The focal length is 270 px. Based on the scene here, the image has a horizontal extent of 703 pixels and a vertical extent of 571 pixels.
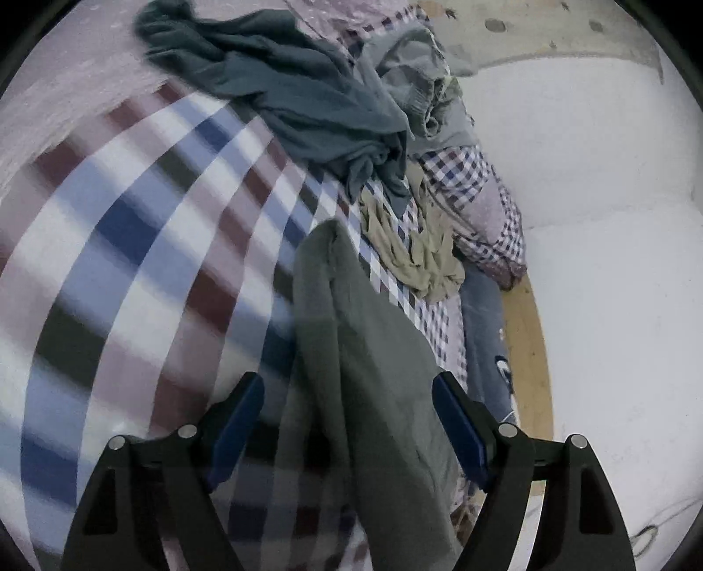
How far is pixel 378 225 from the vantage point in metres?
0.334

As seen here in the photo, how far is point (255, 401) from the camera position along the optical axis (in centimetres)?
9.9

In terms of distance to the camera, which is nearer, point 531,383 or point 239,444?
point 239,444

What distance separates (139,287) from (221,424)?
0.057m

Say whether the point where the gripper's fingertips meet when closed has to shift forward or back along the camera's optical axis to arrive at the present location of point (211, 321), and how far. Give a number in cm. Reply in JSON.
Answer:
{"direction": "back", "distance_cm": 2.4}

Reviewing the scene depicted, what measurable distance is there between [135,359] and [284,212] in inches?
5.75

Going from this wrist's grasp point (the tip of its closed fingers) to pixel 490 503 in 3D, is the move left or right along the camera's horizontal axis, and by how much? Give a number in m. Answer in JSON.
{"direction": "right", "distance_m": 0.035}

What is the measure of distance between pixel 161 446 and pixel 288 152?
0.730ft

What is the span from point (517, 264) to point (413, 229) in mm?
853

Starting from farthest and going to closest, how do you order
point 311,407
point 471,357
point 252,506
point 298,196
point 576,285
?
point 576,285, point 471,357, point 298,196, point 311,407, point 252,506

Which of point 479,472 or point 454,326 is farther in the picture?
point 454,326

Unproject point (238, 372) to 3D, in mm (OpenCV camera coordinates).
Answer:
(-49, 31, 114)

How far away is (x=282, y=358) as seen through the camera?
14.4cm

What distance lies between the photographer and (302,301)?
0.513 feet

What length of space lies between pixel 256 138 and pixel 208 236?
0.342 feet

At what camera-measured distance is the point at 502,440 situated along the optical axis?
0.212 feet

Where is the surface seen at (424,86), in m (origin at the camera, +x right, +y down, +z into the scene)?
(0.150, -0.419, 0.377)

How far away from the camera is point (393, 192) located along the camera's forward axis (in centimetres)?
42.7

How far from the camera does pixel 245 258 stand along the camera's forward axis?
139mm

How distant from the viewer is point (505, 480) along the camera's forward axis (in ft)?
0.162

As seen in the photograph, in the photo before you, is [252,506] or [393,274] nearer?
[252,506]

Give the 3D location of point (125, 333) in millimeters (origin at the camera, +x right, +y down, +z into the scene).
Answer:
(-76, 10, 70)

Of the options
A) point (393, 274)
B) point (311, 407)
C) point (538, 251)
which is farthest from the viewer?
point (538, 251)

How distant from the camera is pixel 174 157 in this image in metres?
0.102

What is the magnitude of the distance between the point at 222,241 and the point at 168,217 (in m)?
0.034

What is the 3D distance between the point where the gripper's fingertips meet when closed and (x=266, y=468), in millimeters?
65

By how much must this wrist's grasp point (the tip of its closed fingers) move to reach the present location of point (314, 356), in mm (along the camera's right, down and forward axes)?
(-17, -6, 13)
